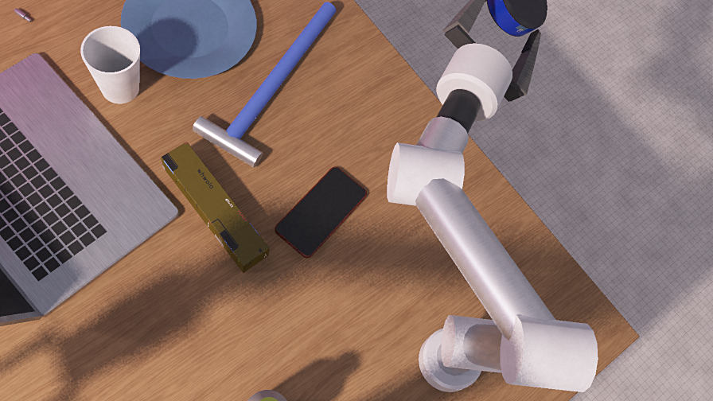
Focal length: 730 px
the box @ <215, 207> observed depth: 105.5 cm
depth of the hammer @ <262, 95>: 114.9 cm
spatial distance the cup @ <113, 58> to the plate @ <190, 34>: 13.7 cm
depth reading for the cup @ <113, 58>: 111.8 cm
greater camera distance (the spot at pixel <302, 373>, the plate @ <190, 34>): The plate @ <190, 34>
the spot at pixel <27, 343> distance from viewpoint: 97.9 cm
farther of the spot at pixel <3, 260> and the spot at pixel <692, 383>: The spot at pixel <692, 383>
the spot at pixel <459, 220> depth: 75.9 cm
